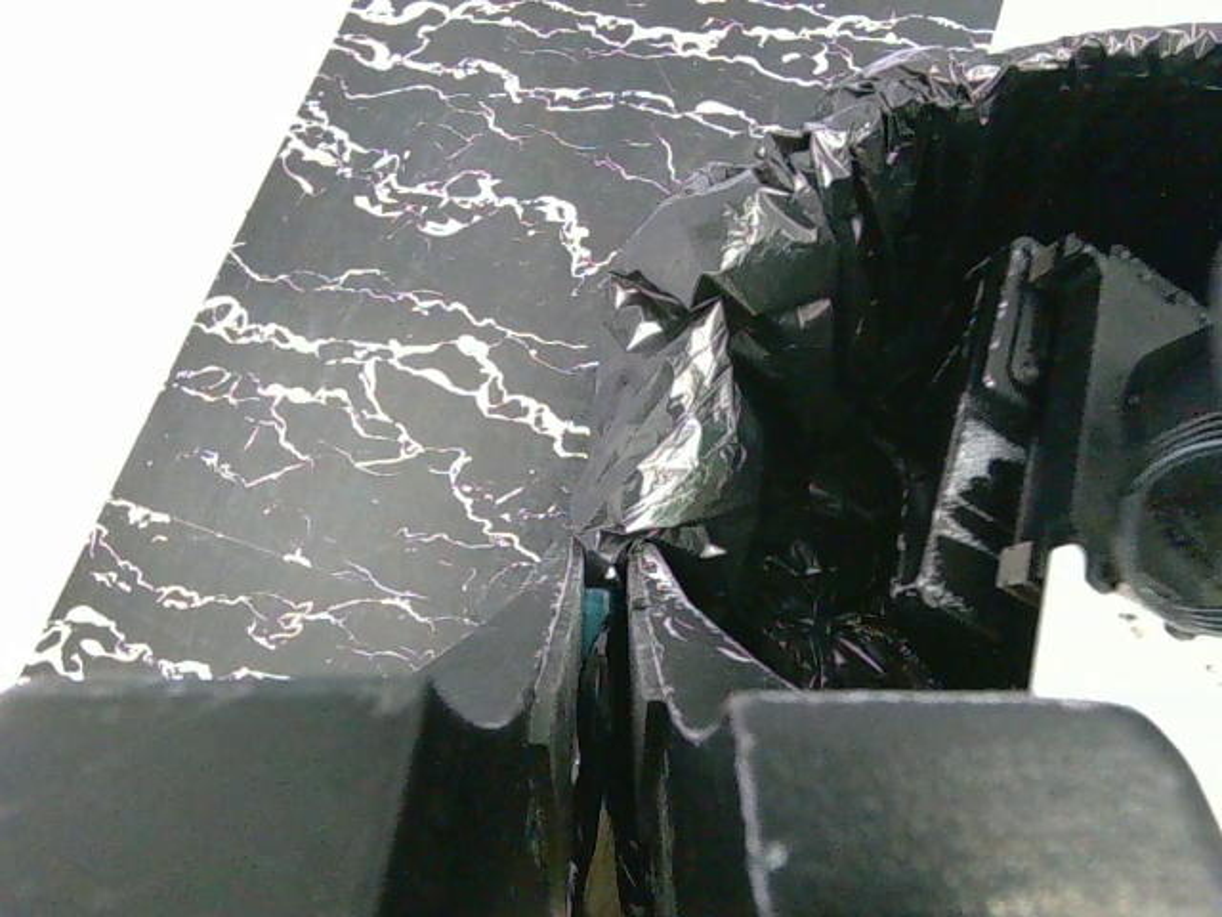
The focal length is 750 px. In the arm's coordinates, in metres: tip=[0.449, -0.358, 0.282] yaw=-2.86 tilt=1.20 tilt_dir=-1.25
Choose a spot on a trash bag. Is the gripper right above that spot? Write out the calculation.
Trash bag: pixel (795, 297)
Where the gripper would land: (604, 561)
Gap right in the image ≈ 0.039 m
Gap up in the image ≈ 0.053 m
Image right, in the arm's axes = (cos(yaw), sin(yaw)) = (cos(-2.86), sin(-2.86)) = (-0.961, -0.278)
Image up, in the arm's axes = (-sin(yaw), cos(yaw)) = (0.278, -0.961)
Move = gap right * image right + gap up * image up = 0.039 * (-0.961, -0.278) + 0.053 * (0.278, -0.961) = (-0.023, -0.062) m
New position = tip + move = (0.449, -0.358) + (-0.023, -0.062) = (0.426, -0.420) m
Length of the move = sqrt((-0.023)^2 + (-0.062)^2) = 0.066 m
Lined up (within 0.02 m)? 0.066 >= 0.02, so no
